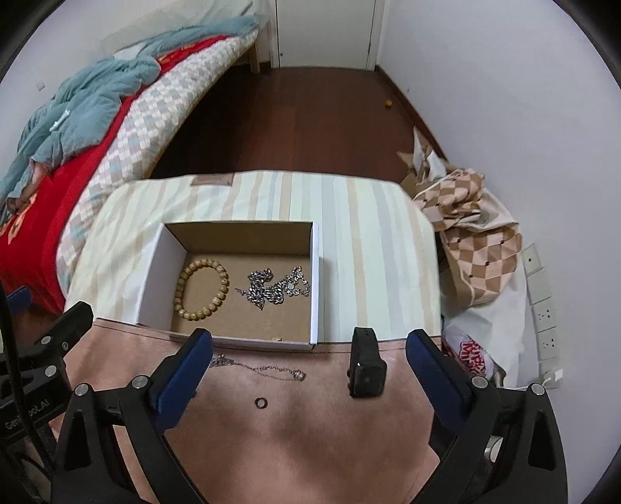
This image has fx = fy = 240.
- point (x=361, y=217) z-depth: 33 centimeters
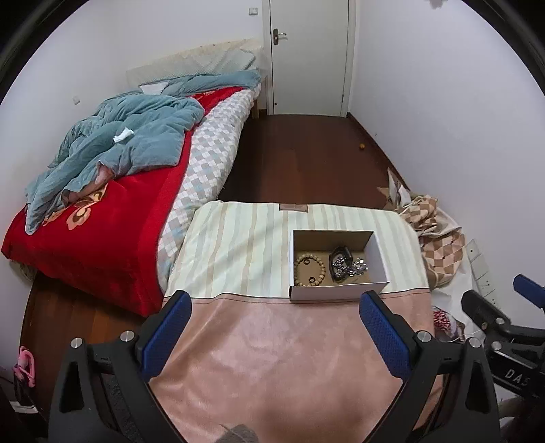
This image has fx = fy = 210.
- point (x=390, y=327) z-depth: 8 centimeters
